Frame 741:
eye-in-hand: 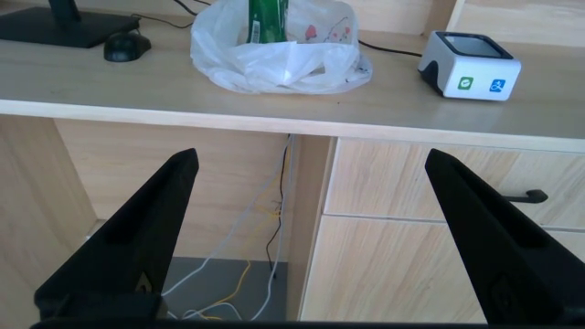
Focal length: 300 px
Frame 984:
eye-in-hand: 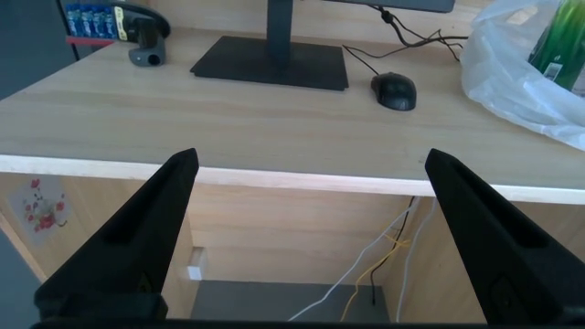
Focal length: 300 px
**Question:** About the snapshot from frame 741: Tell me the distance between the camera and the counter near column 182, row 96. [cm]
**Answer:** 35.1 cm

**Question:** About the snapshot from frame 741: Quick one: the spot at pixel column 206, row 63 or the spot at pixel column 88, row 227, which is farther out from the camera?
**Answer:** the spot at pixel column 88, row 227

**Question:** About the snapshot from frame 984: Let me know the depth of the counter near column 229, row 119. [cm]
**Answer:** 32.2 cm

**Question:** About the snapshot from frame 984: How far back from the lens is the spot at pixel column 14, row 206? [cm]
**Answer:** 31.1 cm

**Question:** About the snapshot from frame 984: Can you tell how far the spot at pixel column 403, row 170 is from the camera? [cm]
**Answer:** 27.1 cm

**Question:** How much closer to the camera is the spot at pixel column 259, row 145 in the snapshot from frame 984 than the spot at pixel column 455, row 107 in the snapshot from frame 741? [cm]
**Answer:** 9.3 cm

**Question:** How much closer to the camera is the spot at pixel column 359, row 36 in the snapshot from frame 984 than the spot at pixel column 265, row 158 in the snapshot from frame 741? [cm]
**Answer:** 25.7 cm

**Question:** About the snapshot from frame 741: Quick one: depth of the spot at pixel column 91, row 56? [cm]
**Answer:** 44.1 cm

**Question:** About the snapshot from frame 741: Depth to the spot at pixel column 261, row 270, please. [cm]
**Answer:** 114.9 cm

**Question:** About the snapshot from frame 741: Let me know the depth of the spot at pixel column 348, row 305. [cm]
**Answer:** 55.8 cm

